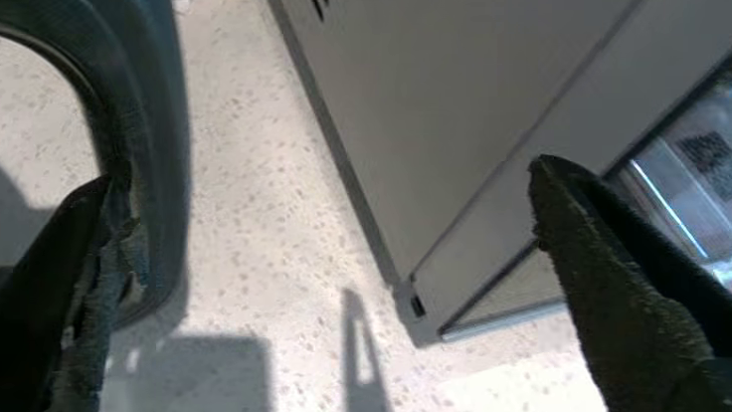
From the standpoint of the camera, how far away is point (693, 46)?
5.52 inches

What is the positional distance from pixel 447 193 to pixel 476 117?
0.114 feet

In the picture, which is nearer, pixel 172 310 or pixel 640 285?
pixel 640 285

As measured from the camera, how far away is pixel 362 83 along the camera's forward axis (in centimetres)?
28.2

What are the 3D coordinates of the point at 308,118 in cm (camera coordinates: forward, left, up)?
(34.4, 3.2, 4.7)

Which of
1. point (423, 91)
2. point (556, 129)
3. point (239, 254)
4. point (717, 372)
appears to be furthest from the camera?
point (239, 254)

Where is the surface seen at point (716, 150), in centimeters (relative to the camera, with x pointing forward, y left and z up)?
(39.0, -19.8, 3.2)

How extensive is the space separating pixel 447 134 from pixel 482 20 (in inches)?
1.73

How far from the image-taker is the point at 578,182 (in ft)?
0.38

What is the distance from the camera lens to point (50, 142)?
0.958ft

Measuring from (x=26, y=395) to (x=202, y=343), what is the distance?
197mm

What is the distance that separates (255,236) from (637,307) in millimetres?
222

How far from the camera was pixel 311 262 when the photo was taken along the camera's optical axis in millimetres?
296

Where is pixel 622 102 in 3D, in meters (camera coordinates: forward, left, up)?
(0.160, -0.060, 0.025)

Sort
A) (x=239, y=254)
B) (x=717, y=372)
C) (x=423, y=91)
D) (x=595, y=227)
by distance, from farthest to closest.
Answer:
(x=239, y=254) > (x=423, y=91) > (x=595, y=227) > (x=717, y=372)

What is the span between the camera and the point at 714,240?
355 mm

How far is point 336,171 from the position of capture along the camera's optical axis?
331 mm

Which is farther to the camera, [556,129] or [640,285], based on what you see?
[556,129]

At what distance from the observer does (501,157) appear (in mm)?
204

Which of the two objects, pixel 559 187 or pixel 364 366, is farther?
pixel 364 366

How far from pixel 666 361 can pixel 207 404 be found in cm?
19.7

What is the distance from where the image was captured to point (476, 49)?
0.674ft

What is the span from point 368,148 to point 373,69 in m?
0.04
